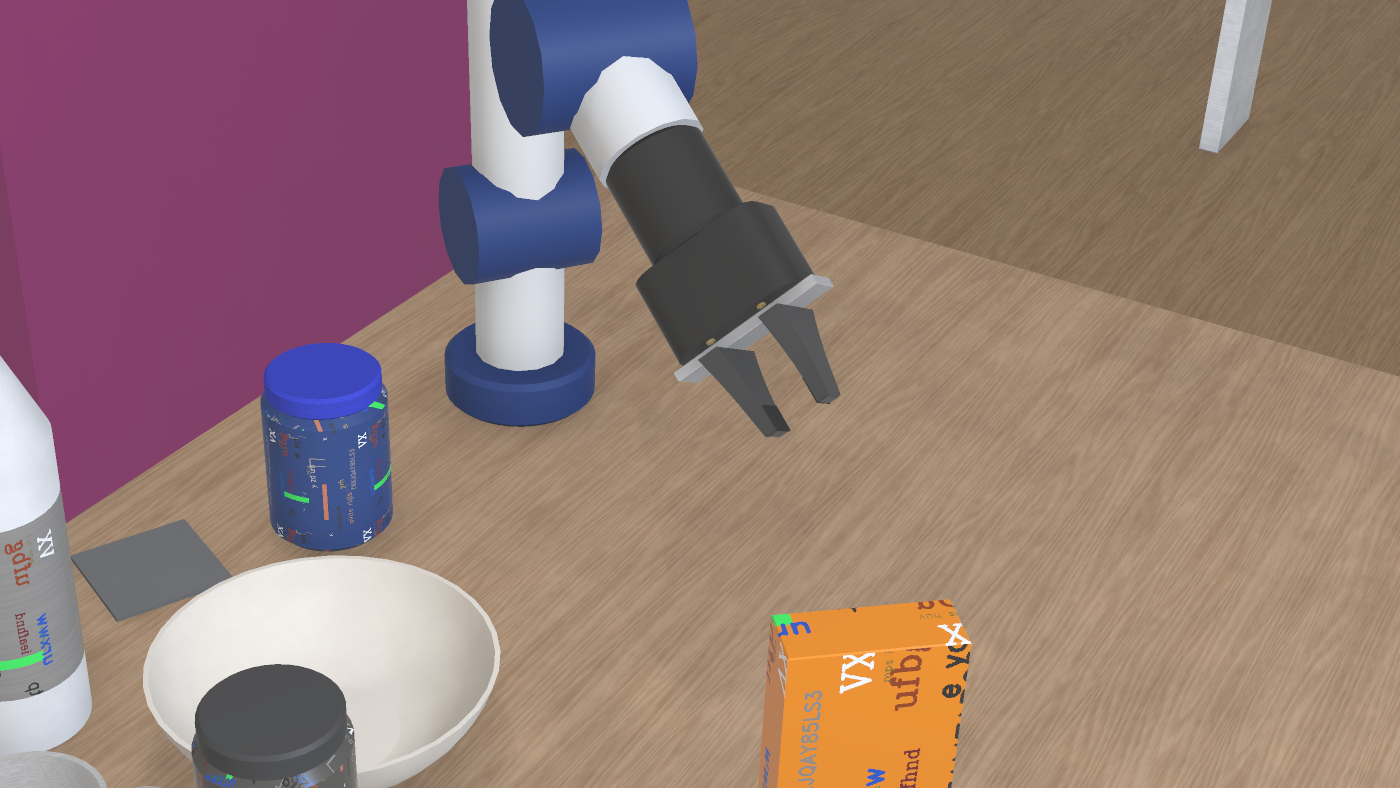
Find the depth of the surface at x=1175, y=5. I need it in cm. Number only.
454
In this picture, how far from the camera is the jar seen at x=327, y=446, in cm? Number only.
125
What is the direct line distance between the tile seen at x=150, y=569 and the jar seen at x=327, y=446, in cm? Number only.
14
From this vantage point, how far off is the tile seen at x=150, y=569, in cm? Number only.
127
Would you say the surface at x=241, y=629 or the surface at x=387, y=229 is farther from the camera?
surface at x=387, y=229
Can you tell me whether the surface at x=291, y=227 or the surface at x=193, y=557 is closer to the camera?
surface at x=193, y=557
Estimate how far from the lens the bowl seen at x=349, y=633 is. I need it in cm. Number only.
120
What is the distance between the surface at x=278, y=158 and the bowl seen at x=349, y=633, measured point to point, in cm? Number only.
111
